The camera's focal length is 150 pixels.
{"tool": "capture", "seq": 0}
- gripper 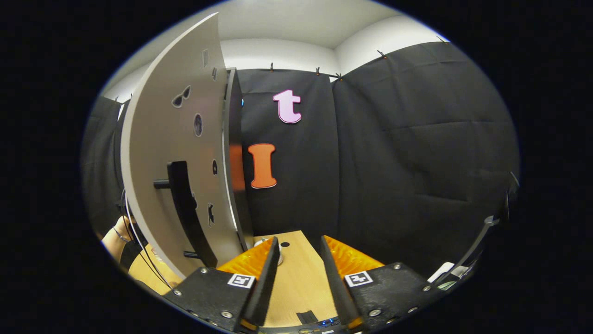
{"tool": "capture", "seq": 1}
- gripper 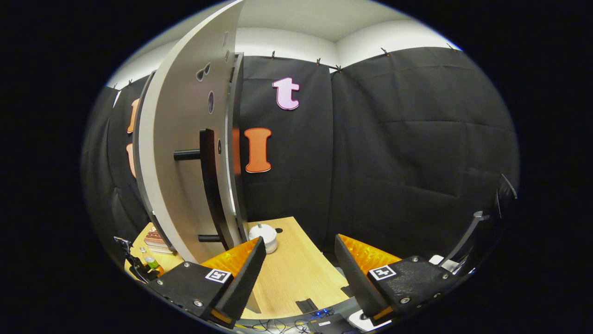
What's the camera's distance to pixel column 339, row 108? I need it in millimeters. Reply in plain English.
In camera coordinates, pixel column 339, row 108 has a depth of 1061 mm.
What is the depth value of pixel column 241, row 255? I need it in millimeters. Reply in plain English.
The depth of pixel column 241, row 255 is 97 mm.
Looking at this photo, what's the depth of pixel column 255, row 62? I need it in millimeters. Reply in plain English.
Pixel column 255, row 62 is at a depth of 797 mm.
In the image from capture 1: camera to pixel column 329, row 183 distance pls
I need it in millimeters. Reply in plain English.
The distance from the camera to pixel column 329, row 183 is 1204 mm.
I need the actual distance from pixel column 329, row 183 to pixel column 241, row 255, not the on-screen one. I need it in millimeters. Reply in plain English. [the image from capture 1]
The distance separating pixel column 329, row 183 and pixel column 241, row 255 is roughly 1148 mm.
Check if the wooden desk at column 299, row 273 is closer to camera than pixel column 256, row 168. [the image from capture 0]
Yes
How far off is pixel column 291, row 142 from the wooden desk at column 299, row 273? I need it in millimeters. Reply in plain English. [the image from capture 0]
Taking depth into account, the wooden desk at column 299, row 273 and pixel column 291, row 142 are 558 mm apart.
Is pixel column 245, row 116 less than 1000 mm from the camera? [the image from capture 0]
Yes
